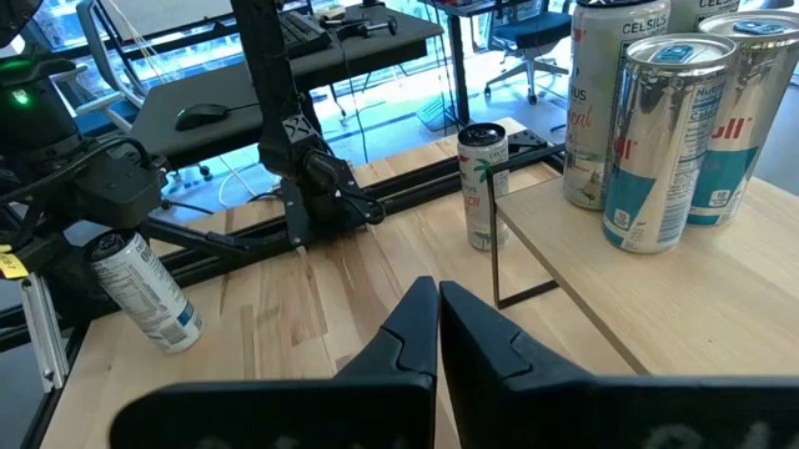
**Question:** Taking the palm-print can at (481, 137) as the reference, is the silver can at (676, 70) farther or closer from the camera's point of view? Answer in JSON.
**Answer:** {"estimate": "closer"}

**Question:** So in this shot, is the silver can at (676, 70) right or left of the white can at (137, 282)? Answer in JSON.
**Answer:** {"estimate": "right"}

**Question:** Getting the silver can at (676, 70) to the palm-print can at (481, 137) means moving it which way on screen, right or left? Answer in JSON.
**Answer:** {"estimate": "left"}

**Question:** Is the silver can at (676, 70) farther from or closer to the camera than the white can at (137, 282)? State which. Answer in JSON.
**Answer:** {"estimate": "closer"}

**Question:** Direction in the image for moving the white can at (137, 282) to the palm-print can at (481, 137)? Answer up or down. Answer in JSON.
**Answer:** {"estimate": "up"}

**Question:** From what you can see on screen, is the silver can at (676, 70) up or down from the white can at (137, 282)? Answer in JSON.
**Answer:** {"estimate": "up"}

